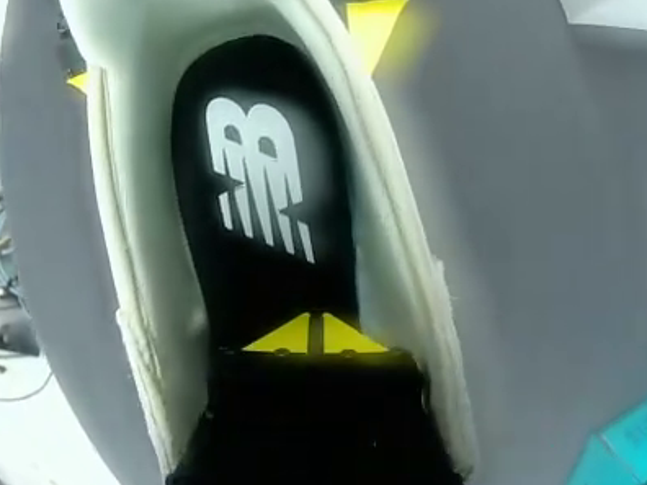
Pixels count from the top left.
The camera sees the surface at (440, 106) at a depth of 0.142m.
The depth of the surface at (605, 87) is 0.134m.
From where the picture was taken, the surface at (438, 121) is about 0.144m away.
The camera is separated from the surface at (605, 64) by 0.131m.
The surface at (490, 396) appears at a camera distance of 0.176m.
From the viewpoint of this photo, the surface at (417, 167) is 0.149m away.
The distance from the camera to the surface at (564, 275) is 0.159m.
